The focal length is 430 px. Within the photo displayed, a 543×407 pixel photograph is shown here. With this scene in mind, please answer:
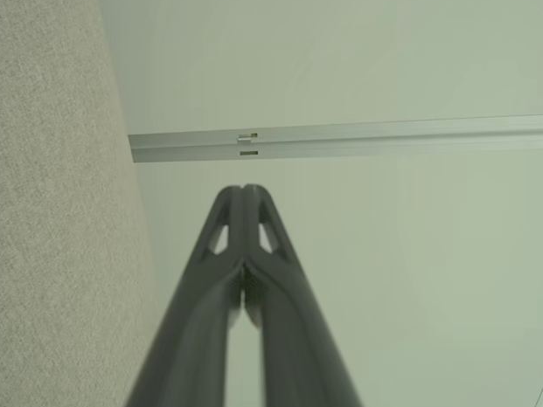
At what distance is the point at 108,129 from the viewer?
38.1 cm

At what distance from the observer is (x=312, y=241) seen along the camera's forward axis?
3.005 feet

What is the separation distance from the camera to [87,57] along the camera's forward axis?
0.336 metres

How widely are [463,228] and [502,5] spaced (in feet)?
1.342

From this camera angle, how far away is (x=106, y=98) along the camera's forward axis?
383 millimetres

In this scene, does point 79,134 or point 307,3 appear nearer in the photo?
point 79,134

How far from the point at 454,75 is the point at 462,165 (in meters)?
0.171

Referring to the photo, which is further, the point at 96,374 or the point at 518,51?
the point at 518,51

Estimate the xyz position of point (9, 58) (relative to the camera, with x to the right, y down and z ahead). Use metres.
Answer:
(-0.149, -0.083, 0.225)

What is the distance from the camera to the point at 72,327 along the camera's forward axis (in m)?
0.297

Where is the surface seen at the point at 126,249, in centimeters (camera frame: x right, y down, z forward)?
(-14.3, 4.5, 41.8)

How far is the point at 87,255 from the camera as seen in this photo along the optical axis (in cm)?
32.4

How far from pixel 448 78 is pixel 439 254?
0.368 metres

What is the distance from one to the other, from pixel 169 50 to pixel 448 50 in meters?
0.448

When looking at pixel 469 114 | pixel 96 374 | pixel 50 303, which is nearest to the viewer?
pixel 50 303

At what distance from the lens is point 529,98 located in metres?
0.705

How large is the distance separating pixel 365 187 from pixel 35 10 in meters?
0.676

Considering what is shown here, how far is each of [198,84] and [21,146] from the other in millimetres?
527

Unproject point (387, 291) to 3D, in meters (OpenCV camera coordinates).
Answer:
(0.251, 0.187, 0.964)

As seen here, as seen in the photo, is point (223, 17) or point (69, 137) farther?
point (223, 17)

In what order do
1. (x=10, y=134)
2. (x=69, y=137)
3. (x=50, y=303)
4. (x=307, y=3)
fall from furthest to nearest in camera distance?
(x=307, y=3), (x=69, y=137), (x=50, y=303), (x=10, y=134)

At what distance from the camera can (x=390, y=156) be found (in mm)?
793

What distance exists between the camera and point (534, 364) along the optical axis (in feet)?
3.524
